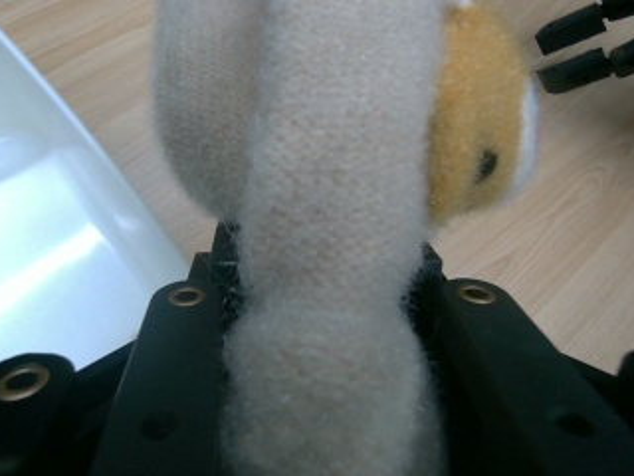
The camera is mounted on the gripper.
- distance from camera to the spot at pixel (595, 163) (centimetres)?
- 35.2 centimetres
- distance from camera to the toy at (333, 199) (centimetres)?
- 7.3 centimetres
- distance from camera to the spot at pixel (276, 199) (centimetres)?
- 7.3 centimetres
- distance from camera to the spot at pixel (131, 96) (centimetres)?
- 28.1 centimetres
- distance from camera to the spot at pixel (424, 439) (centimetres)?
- 7.0 centimetres
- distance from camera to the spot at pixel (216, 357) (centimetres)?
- 6.5 centimetres
